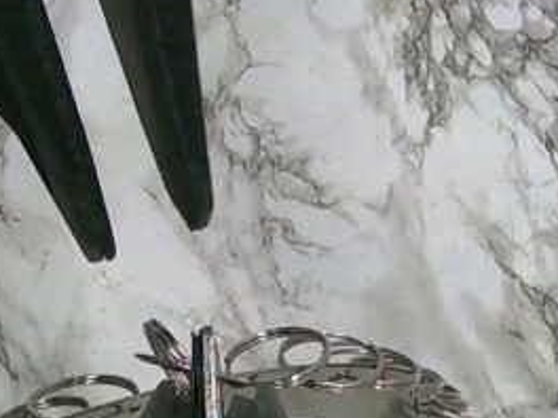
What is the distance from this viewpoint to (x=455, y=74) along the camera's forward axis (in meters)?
0.45

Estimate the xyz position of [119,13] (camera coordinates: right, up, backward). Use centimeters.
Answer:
(-2.5, 3.1, -13.4)

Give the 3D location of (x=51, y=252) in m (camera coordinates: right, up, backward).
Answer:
(-0.103, -0.020, -0.373)

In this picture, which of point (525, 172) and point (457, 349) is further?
point (525, 172)

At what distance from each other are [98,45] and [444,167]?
0.19 m

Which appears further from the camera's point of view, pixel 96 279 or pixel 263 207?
pixel 263 207

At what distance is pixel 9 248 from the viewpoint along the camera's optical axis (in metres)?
0.37

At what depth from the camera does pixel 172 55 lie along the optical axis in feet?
0.43

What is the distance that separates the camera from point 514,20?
1.562 ft

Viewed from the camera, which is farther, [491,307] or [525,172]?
[525,172]

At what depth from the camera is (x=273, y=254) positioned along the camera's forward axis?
38.0 centimetres

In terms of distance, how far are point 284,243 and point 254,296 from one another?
0.03 meters

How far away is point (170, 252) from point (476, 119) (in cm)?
17.4

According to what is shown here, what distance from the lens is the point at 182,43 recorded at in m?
0.13

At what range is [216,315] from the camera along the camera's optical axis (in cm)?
36.0

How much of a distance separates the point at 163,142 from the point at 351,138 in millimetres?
291

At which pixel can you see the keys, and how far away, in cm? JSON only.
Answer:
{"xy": [212, 378], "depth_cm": 12.6}

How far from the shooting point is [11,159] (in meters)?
0.40
